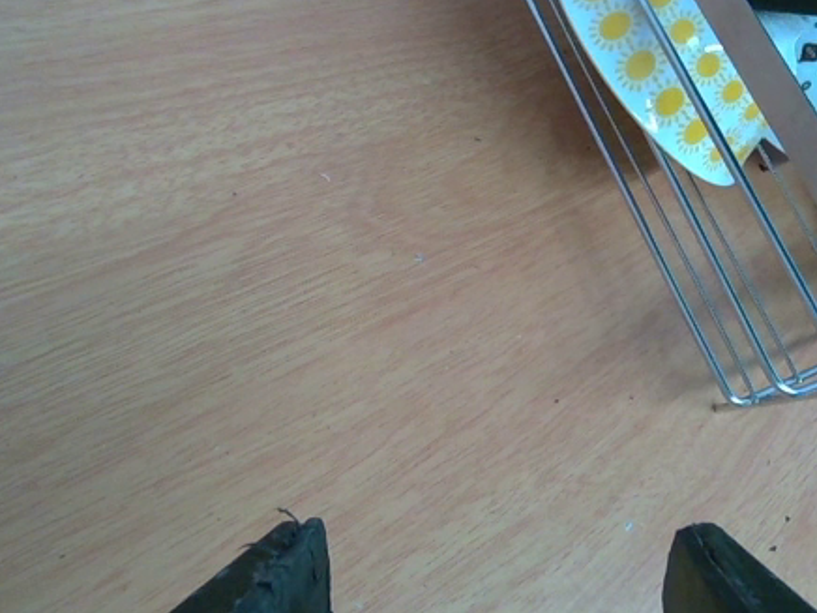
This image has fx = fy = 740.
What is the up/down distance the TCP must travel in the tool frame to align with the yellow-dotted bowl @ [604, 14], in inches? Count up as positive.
+2.0
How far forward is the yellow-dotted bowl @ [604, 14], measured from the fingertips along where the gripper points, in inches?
8.2
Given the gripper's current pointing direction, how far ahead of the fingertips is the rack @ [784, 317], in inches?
9.4
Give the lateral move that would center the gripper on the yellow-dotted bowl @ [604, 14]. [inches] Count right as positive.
+1.4
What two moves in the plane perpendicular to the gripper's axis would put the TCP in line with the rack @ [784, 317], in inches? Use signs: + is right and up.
(+5.2, -3.3)
